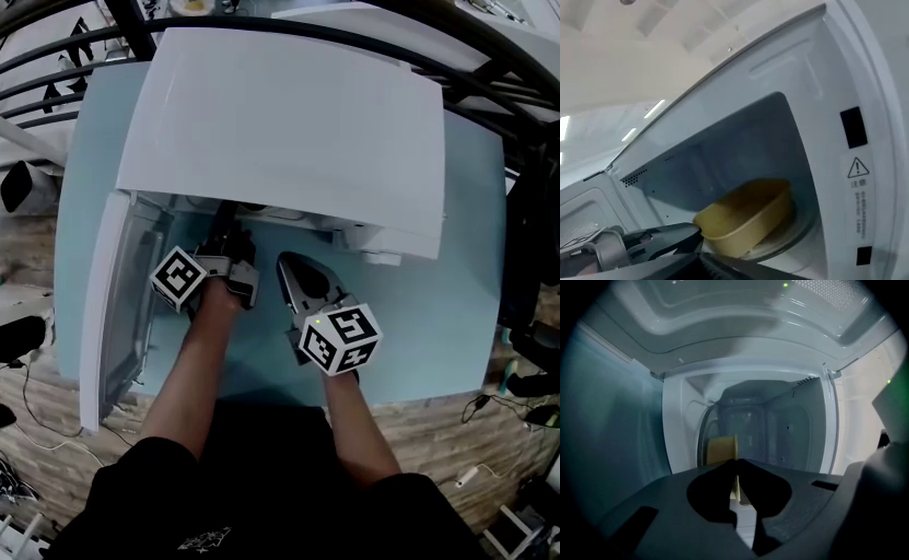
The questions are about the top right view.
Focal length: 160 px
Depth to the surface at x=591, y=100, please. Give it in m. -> 1.670 m
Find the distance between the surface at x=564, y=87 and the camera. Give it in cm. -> 136.4 cm
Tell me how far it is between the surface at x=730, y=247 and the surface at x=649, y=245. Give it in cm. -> 10.7 cm
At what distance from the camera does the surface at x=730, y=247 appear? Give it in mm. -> 182 mm
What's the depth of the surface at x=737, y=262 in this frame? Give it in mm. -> 75 mm
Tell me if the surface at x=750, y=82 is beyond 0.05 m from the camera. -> yes
